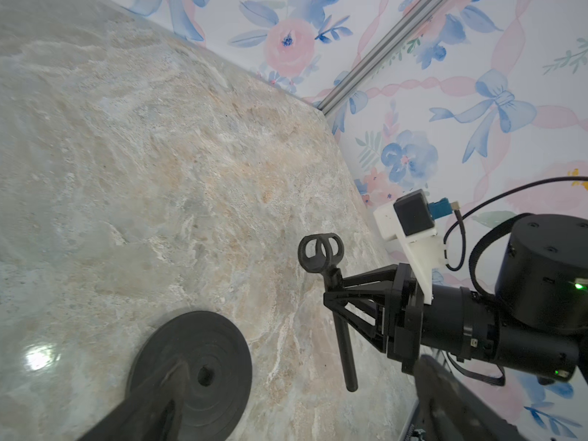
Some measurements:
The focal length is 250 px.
How far sideways must you move the gripper to be aligned with the disc at <199, 336>? In cm, please.
Around 9.8 cm to the left.
How far forward is the disc at <199, 336>, measured from the fingertips along where the gripper points? In cm, please.
Looks like 10.0 cm.
